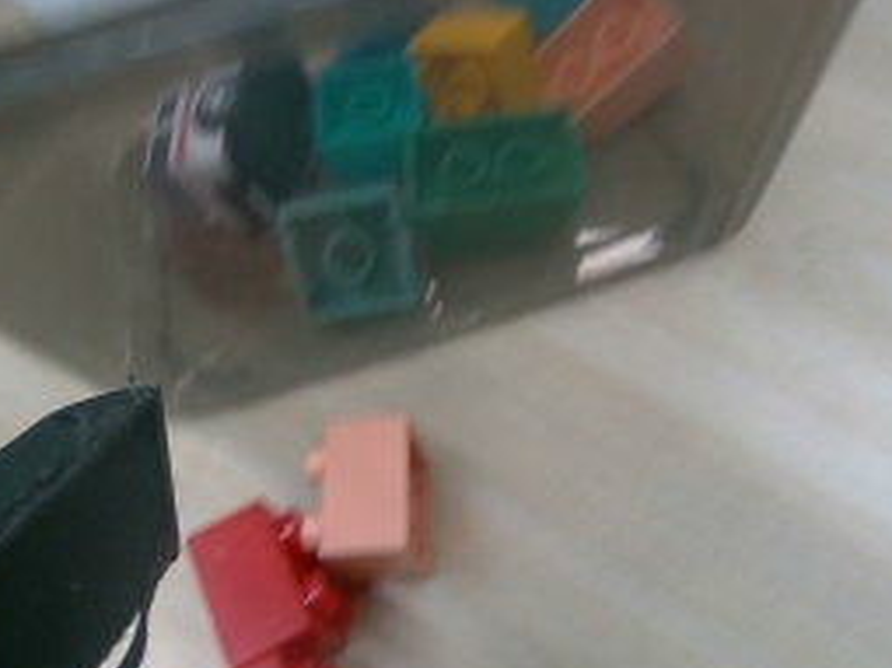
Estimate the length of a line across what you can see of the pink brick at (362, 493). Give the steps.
Actual size ≈ 3.6 cm
Edges: (362, 417), (362, 575)
Apparent size = 575 - 417 = 158 px
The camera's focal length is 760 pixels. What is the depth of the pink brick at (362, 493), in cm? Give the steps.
Depth = focal length · actual size / apparent size = 760 · 3.6 / 158 = 17.3 cm
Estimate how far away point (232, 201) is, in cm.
13.5
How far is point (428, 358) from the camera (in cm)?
21.9
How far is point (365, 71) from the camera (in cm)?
11.6
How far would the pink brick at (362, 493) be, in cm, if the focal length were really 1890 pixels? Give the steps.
Depth = focal length · actual size / apparent size = 1890 · 3.6 / 158 = 43.1 cm
